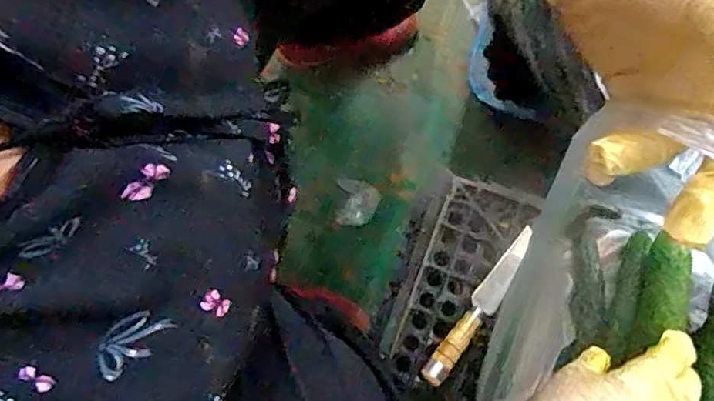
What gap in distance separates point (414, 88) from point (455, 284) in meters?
0.388

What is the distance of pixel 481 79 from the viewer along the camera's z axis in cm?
76.3

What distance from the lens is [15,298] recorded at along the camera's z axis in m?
0.184

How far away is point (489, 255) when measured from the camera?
0.633 m

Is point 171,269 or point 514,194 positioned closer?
point 171,269

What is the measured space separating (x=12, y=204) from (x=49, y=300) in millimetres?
36

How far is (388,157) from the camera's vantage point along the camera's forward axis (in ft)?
2.920

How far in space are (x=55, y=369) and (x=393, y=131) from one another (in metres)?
0.745

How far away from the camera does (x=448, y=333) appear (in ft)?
1.963

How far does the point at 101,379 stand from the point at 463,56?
79.8 centimetres

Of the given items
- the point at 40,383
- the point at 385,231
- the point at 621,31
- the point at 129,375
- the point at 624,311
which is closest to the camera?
the point at 40,383

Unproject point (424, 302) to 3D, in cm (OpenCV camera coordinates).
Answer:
(7.5, 11.4, 62.9)

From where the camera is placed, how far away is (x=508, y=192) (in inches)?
25.63

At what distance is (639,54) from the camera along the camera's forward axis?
25.3 centimetres

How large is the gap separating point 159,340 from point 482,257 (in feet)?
1.525

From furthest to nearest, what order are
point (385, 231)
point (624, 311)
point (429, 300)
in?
point (385, 231)
point (429, 300)
point (624, 311)

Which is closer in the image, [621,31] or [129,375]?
[129,375]

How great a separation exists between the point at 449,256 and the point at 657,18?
1.414 ft

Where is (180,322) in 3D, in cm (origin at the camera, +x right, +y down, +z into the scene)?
(-7.1, 4.9, 22.8)

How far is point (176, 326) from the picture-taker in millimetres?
227

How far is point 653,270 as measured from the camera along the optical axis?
478 millimetres

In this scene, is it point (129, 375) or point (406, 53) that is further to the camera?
point (406, 53)

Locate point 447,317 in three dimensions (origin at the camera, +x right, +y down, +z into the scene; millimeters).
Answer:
(100, 129, 620)
